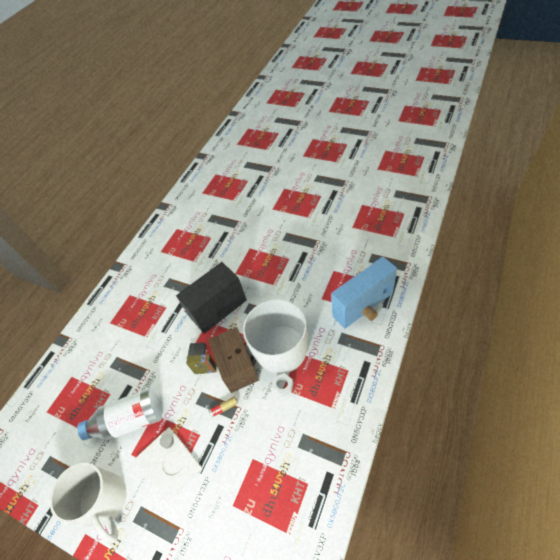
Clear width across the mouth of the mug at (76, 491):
71 mm
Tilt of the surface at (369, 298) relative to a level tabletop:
90°
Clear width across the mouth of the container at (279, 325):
102 mm
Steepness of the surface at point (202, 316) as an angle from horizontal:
90°
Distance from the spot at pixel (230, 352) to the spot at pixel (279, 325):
122 mm
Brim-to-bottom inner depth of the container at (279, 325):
86 mm
